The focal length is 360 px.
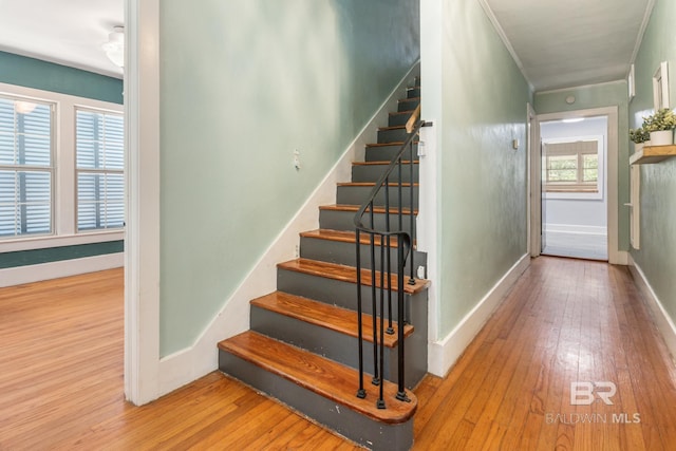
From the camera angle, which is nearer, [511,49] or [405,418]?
[405,418]

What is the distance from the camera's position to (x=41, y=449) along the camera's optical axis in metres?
1.45

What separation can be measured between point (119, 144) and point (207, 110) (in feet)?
12.8

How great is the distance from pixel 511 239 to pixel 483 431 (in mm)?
2844

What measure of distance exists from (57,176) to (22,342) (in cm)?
270

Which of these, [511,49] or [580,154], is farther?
[580,154]

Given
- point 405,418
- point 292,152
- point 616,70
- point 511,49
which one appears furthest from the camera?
point 616,70

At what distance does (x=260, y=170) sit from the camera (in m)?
2.32

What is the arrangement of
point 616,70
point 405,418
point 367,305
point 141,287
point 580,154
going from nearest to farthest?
1. point 405,418
2. point 141,287
3. point 367,305
4. point 616,70
5. point 580,154

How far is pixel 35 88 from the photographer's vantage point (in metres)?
4.16

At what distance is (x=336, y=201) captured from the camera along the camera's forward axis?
307 cm

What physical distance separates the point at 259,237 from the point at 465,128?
1.59 meters

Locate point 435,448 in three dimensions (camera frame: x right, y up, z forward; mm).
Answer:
(403, -918, 1464)

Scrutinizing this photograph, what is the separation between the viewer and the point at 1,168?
399 cm

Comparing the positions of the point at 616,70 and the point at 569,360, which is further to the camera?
the point at 616,70

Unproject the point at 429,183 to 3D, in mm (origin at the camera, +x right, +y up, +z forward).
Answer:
(527, 244, 2049)

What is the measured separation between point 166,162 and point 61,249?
3740mm

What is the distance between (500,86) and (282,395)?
3329 mm

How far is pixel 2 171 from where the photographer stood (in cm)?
401

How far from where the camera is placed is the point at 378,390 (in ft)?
5.22

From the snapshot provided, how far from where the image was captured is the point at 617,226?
16.4 ft

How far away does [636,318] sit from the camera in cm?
286

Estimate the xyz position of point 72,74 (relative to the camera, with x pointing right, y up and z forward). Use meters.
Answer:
(-3.34, 1.90, 4.46)
